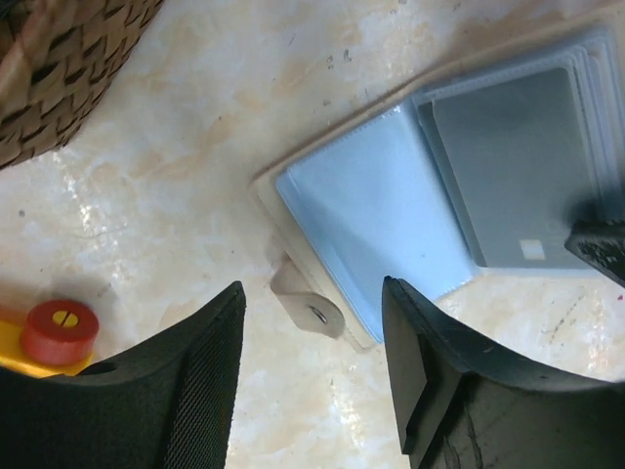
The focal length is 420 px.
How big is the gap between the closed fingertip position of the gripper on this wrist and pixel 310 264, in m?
0.05

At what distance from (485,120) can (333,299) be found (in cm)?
10.3

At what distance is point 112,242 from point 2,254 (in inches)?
1.74

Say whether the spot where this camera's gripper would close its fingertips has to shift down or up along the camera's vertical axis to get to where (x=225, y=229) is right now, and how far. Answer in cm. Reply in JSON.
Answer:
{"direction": "up", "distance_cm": 2.2}

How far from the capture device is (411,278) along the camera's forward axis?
0.656 ft

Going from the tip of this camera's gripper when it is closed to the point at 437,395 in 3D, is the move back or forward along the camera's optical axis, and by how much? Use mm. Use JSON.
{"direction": "back", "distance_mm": 66}

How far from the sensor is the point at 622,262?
0.471 feet

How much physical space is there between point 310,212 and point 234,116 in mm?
50

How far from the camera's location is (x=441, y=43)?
0.17 metres

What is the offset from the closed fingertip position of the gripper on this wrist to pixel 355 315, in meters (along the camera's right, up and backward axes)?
(0.019, -0.020, -0.058)

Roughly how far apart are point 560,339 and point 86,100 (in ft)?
0.86

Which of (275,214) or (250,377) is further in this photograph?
(250,377)

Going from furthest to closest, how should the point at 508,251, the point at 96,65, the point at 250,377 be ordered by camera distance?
the point at 250,377 > the point at 508,251 > the point at 96,65

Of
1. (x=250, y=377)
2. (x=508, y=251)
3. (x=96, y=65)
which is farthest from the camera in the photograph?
(x=250, y=377)

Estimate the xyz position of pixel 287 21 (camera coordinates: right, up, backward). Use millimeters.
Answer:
(-9, 79, -155)

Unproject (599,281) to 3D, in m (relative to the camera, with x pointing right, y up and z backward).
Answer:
(0.158, -0.026, -0.228)

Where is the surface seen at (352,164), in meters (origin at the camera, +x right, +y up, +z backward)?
(0.017, 0.029, -0.177)

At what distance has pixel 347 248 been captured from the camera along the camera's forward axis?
7.53 inches

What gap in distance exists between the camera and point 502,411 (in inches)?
2.14

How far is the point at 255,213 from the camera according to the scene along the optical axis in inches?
7.23

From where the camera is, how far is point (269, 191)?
0.593 feet

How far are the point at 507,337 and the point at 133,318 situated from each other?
197 millimetres

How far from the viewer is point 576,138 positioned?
0.459 feet

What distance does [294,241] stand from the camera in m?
0.19

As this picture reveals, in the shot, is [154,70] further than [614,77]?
Yes

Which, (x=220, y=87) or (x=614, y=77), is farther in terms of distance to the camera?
(x=220, y=87)

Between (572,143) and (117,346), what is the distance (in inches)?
8.20
